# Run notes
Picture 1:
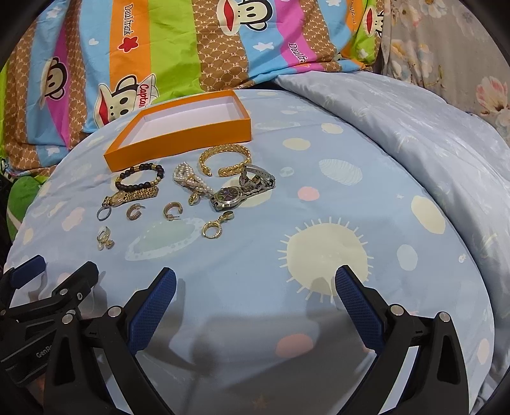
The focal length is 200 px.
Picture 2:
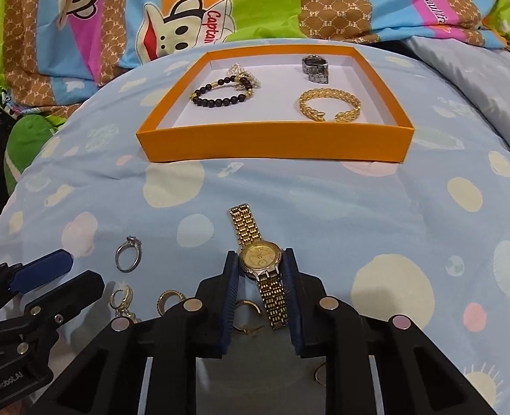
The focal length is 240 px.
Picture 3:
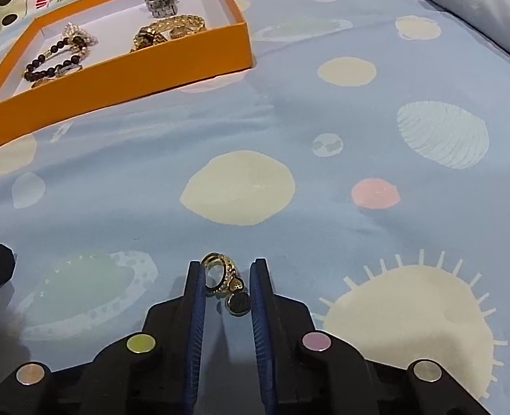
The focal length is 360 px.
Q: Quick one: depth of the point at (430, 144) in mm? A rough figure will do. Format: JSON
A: {"value_mm": 156}
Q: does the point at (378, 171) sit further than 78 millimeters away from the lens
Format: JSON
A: {"value": true}
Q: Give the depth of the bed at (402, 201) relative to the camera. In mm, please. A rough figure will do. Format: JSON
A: {"value_mm": 141}
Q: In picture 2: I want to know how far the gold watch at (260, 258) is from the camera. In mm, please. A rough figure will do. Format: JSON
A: {"value_mm": 122}
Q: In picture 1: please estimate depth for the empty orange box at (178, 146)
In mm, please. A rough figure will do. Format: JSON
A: {"value_mm": 227}
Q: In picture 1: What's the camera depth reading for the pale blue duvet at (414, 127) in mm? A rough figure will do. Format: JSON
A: {"value_mm": 236}
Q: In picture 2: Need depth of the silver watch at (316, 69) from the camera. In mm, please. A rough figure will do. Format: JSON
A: {"value_mm": 248}
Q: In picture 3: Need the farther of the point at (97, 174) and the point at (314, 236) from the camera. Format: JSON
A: {"value": "point at (97, 174)"}
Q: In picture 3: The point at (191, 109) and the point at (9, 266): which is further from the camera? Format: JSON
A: {"value": "point at (191, 109)"}
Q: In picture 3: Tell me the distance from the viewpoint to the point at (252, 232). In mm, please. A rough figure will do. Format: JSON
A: {"value_mm": 143}
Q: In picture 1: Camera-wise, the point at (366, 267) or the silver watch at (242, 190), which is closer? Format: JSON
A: {"value": "point at (366, 267)"}
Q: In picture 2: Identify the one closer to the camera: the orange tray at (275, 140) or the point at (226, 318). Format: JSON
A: {"value": "point at (226, 318)"}
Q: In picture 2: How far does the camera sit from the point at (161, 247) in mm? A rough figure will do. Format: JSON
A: {"value_mm": 142}
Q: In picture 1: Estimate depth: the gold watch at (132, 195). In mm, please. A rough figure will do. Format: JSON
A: {"value_mm": 185}
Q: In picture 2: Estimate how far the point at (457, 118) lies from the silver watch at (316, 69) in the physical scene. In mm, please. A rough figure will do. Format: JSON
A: {"value_mm": 180}
